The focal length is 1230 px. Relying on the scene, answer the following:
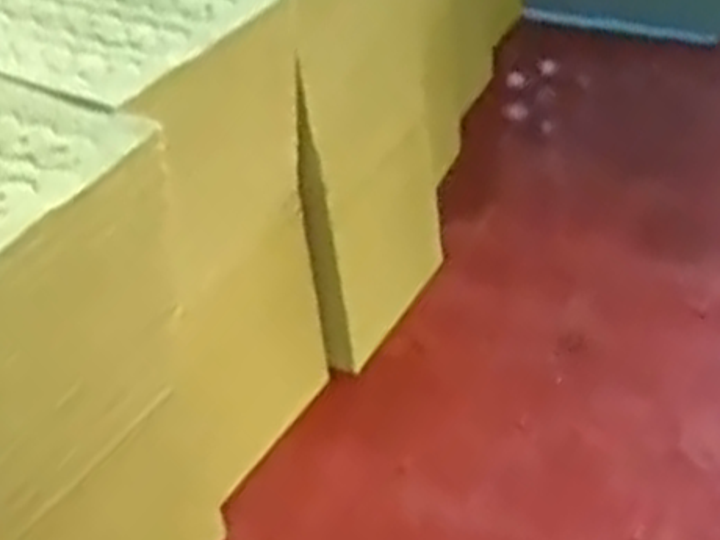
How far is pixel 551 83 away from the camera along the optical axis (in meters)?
0.92

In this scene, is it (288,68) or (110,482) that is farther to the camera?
(288,68)

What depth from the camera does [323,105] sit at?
1.909ft

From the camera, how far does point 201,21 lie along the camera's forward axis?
0.51m

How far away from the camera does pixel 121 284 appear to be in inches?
18.18

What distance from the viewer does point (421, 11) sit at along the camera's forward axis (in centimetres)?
68.1

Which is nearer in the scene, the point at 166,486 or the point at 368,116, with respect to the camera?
the point at 166,486

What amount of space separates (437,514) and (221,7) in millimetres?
253

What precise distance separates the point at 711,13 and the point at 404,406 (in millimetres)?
647

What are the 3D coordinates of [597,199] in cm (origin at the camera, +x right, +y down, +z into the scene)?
(14.9, -4.4, 76.8)

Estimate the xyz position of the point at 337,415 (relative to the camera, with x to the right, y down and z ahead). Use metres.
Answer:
(-0.012, 0.076, 0.643)

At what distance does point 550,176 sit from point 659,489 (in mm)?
288

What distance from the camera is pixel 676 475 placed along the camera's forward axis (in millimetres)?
580

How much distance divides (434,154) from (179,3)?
0.23 metres

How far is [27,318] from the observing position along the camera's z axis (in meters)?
0.42

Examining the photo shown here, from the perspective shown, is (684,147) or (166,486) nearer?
(166,486)

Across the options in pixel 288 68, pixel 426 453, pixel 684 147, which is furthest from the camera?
pixel 684 147

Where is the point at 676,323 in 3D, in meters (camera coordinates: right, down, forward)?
(0.174, 0.029, 0.673)

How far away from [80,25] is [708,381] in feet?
1.20

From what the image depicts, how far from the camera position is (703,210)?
2.422 feet

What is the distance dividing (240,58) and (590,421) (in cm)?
25.7

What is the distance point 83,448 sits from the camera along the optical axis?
475mm

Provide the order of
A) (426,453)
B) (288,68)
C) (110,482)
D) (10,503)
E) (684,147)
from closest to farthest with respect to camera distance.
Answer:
(10,503) < (110,482) < (288,68) < (426,453) < (684,147)
